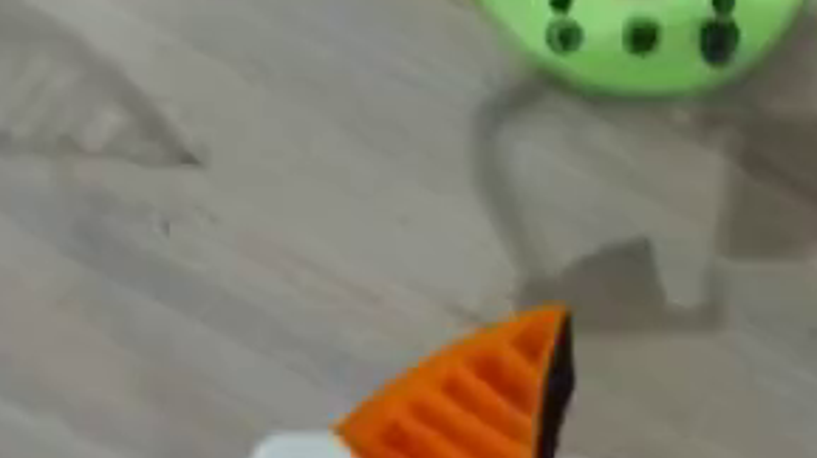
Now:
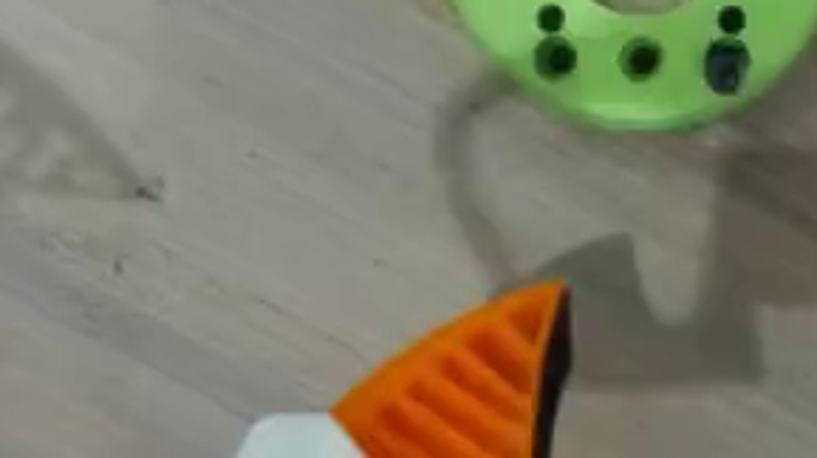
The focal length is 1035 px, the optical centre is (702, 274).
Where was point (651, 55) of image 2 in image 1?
[650, 32]
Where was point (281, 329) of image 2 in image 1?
[315, 285]
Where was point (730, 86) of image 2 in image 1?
[721, 59]
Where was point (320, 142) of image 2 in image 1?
[351, 114]
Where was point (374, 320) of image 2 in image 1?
[400, 276]
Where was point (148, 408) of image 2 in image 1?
[194, 358]
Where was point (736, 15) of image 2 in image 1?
out of view
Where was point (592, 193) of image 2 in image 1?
[598, 159]
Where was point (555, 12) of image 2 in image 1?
out of view
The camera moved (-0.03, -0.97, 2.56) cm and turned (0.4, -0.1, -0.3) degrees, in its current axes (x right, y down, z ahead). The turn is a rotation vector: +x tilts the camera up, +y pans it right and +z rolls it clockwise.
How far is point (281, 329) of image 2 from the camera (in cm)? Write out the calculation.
Same point in image 1: (315, 285)
Lens distortion: small
With the camera's turn undone = (315, 285) rotated by (-0.4, 0.1, 0.3) degrees = (317, 290)
Shift in y = 290 - 329 = -39 px
Pixels from centre = 290 - 274 = 16 px
Depth = (focal length * move down - pixels from centre * move ahead) / shift = (1035 * (-0.97) - 16 * 2.56) / (-39) = (-1003.95 - 40.96) / (-39) = -1044.91 / (-39) = 26.8 cm
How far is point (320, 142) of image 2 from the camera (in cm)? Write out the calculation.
Same point in image 1: (351, 114)
Lens distortion: small
With the camera's turn undone = (351, 114) rotated by (-0.4, 0.1, 0.3) degrees = (354, 120)
Shift in x = 354 - 320 = 34 px
Pixels from centre = 354 - 702 = -348 px
Depth = (focal length * move right - pixels from centre * move ahead) / shift = (1035 * (-0.03) - (-348) * 2.56) / 34 = (-31.05 - (-890.88)) / 34 = 859.83 / 34 = 25.3 cm
